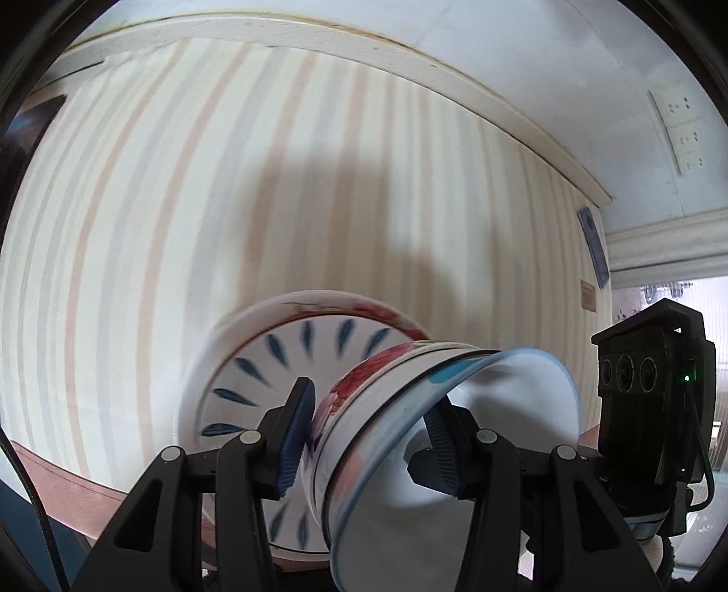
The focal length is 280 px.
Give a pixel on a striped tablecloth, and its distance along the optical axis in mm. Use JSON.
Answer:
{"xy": [228, 182], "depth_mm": 185}

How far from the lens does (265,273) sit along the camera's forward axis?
0.193 metres

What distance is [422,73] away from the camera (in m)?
0.253

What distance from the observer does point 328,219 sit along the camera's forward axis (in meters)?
0.214

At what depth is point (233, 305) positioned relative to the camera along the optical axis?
0.597ft

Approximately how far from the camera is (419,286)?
24.0 centimetres

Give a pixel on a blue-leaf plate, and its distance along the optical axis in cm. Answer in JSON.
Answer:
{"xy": [255, 378], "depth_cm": 15.7}

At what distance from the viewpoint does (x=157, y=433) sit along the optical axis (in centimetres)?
14.9

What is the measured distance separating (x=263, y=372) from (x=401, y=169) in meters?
0.216

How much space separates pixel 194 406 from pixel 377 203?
21.0 centimetres

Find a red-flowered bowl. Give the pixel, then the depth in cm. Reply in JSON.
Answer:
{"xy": [351, 392], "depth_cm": 9.7}

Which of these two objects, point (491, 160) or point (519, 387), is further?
point (491, 160)

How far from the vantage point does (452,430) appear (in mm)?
81

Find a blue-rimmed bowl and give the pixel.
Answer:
(500,410)

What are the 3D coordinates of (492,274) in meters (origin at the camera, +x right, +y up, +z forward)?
(0.135, 0.036, 0.277)

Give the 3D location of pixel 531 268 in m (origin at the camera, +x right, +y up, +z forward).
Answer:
(0.210, 0.051, 0.308)

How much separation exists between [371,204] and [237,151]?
127mm

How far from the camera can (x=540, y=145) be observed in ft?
1.107

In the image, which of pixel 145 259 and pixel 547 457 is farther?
pixel 145 259

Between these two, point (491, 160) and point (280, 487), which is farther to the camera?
point (491, 160)

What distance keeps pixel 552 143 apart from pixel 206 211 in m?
0.497

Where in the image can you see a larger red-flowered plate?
[228, 333]
